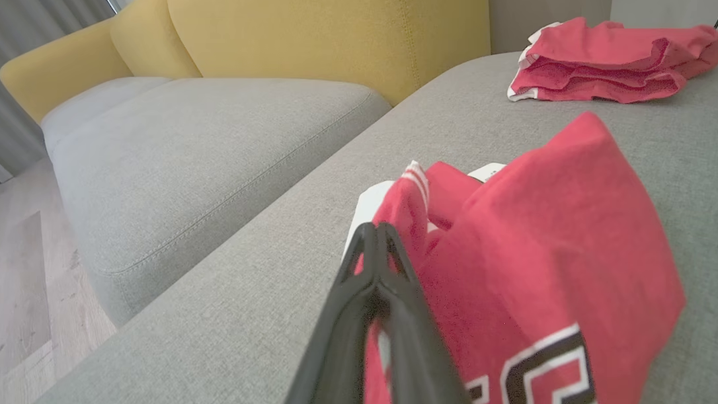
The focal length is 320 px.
closer one (point (x=292, y=108), point (x=82, y=399)) = point (x=82, y=399)
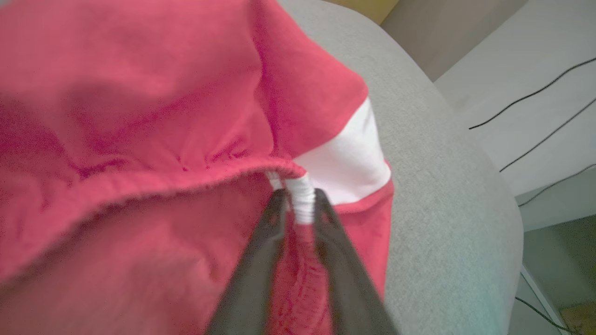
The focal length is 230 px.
closer one (point (x=446, y=260), point (x=473, y=86)) = point (x=446, y=260)
